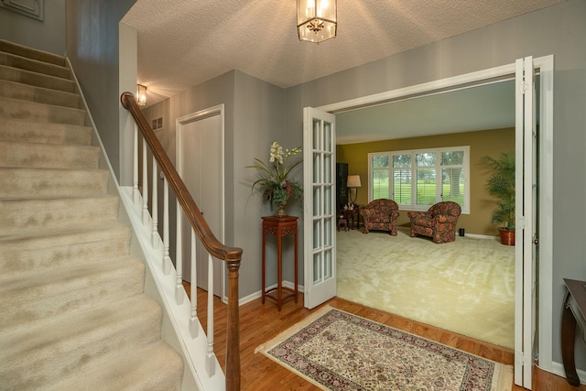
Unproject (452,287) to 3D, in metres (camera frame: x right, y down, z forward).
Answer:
(1.95, 1.12, 3.41)

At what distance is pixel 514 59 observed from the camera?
200cm

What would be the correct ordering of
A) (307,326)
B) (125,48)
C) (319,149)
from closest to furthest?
1. (125,48)
2. (307,326)
3. (319,149)

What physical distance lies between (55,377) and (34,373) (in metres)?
0.09

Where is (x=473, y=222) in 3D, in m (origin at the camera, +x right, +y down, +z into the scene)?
(4.25, 0.62, 6.56)

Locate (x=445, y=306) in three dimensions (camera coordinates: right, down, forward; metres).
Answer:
(1.58, 1.15, 2.88)

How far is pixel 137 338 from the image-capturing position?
1.47 metres

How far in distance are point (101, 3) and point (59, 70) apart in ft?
3.43

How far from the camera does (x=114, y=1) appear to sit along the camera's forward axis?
211cm

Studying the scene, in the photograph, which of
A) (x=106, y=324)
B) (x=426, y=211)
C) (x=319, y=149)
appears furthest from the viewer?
(x=426, y=211)

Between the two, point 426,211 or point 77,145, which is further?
point 426,211

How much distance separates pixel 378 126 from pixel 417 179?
231 centimetres

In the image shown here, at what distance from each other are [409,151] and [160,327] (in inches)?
292

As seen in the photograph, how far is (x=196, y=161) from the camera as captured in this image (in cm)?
348

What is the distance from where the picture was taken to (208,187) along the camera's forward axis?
3.33 meters

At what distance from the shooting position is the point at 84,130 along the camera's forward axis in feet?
7.66

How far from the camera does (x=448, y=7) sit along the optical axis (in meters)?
1.91

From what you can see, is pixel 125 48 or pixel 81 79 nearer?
pixel 125 48

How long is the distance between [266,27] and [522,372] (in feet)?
9.70

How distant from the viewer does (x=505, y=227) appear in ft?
19.4

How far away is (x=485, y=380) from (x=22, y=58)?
470 centimetres

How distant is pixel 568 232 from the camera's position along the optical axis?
72.4 inches

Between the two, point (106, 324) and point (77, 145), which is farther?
point (77, 145)
